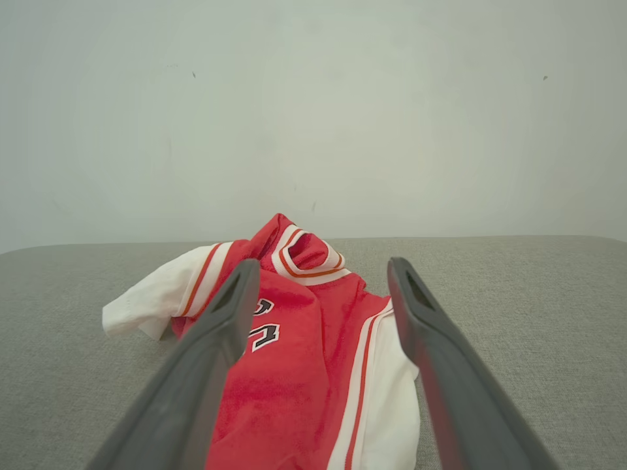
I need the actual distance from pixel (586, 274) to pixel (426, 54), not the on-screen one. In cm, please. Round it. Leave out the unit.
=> 38
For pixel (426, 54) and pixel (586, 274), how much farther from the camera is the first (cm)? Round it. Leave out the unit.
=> 18
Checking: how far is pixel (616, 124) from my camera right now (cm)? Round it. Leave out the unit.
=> 46
